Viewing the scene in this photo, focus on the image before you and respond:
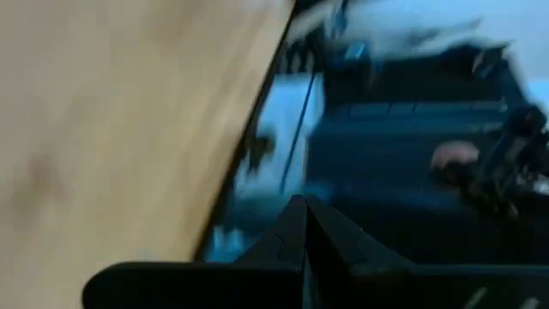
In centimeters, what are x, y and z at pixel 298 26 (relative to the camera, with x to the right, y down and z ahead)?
(5.3, -31.4, 66.3)

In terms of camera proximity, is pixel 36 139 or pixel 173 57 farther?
pixel 173 57

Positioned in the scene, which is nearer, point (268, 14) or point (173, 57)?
point (173, 57)

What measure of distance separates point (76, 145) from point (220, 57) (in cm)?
25.7

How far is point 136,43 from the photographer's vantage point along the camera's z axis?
1.018 ft

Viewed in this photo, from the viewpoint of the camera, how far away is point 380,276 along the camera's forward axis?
46 mm

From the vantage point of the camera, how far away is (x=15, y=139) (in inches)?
8.59

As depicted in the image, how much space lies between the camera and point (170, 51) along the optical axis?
353mm

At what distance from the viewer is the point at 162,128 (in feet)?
1.138

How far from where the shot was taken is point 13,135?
0.217 meters

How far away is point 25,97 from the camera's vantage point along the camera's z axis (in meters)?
0.223

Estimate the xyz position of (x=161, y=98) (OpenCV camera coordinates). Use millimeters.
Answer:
(-143, -73, 344)

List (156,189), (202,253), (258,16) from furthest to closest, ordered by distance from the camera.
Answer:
(258,16) > (202,253) > (156,189)

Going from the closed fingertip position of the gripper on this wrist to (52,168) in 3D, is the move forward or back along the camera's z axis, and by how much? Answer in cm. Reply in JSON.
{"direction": "forward", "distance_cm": 13.2}

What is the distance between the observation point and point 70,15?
0.820 feet

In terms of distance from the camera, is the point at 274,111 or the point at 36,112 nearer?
the point at 36,112

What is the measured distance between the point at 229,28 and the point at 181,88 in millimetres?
159

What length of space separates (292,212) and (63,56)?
27.5 cm

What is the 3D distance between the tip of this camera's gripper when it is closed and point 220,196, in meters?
0.361

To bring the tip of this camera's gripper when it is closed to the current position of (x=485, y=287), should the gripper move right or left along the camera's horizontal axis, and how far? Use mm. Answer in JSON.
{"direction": "right", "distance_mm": 17}

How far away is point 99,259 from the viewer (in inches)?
11.07

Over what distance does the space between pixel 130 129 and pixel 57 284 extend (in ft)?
0.531

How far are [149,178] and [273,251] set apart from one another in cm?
31.0

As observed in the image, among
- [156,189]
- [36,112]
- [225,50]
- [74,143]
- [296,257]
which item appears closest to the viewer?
[296,257]

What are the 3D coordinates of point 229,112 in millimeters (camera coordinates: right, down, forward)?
(-80, -75, 468)

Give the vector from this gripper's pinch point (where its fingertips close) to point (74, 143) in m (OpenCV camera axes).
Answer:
(-0.199, -0.032, 0.147)
